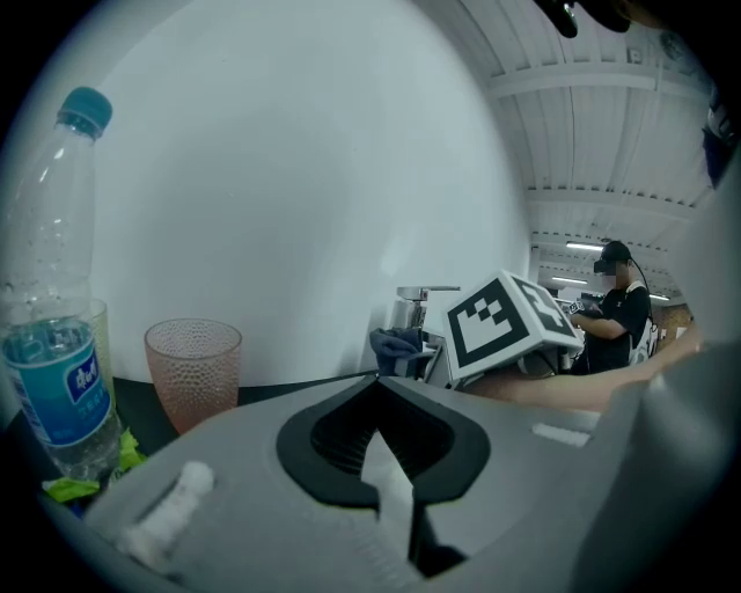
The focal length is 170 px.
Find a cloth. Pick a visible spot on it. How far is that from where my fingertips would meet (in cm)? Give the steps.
Where the fingertips would meet: at (384, 374), depth ≈ 11.0 cm
Cloth: at (391, 344), depth ≈ 24.6 cm
Forward = object depth − fingertip depth = 24.6 − 11.0 = 13.6 cm
Right of the fingertips ≈ 2.0 cm
Down from the fingertips ≈ 2.0 cm
Total distance = √(forward² + right² + down²) = √(13.6² + 2.0² + 2.0²) = 13.9 cm
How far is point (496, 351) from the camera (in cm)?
9.2
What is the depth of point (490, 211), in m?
0.78
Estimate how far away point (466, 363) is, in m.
0.11
